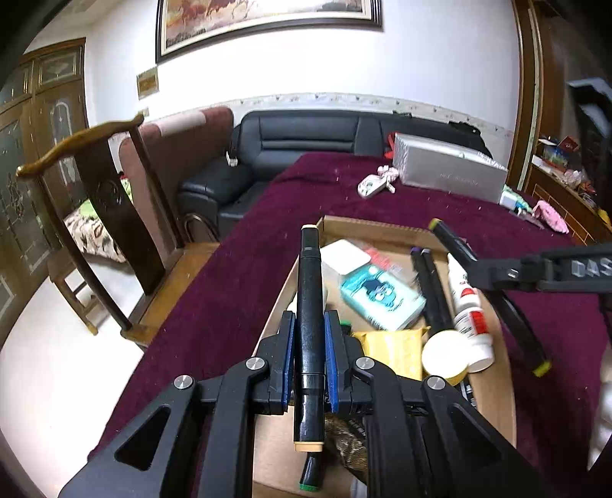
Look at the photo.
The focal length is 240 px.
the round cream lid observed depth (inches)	5.2
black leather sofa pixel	column 291, row 142
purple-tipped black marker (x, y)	can't see any purple-tipped black marker
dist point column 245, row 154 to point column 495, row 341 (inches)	61.3
